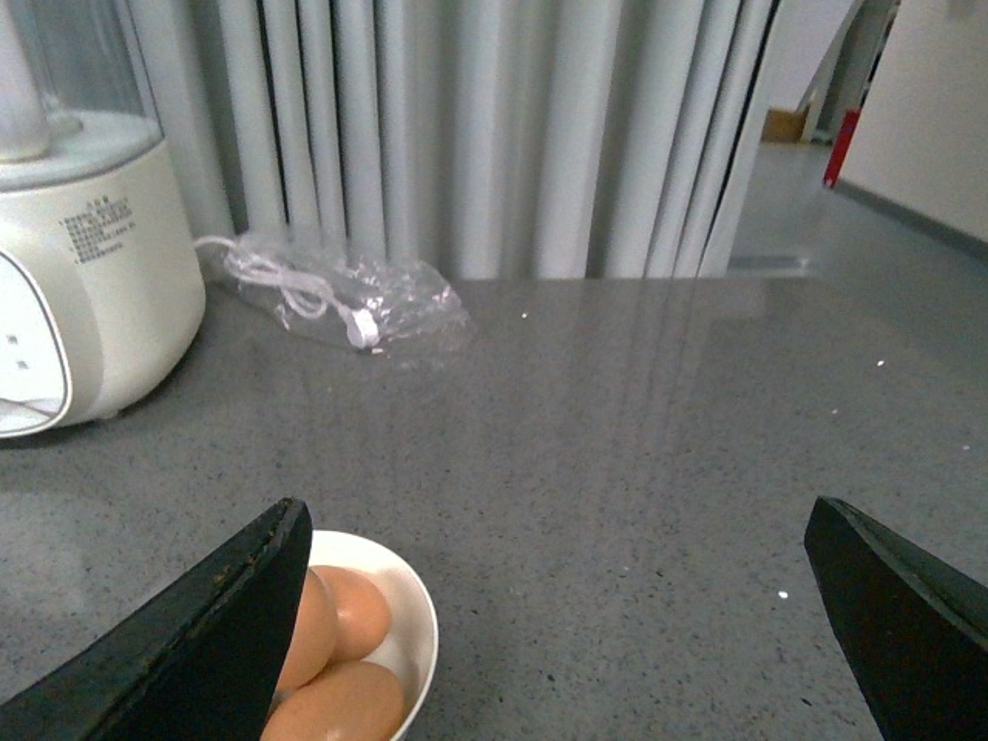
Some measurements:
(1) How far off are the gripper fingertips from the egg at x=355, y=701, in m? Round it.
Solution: 0.17m, roughly.
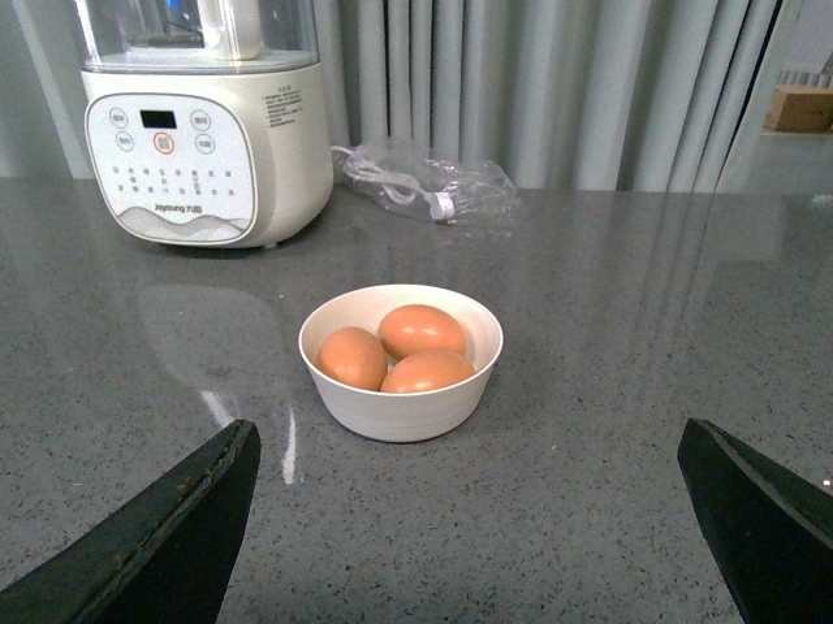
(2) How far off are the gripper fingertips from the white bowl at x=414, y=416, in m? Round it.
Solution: 0.17m, roughly.
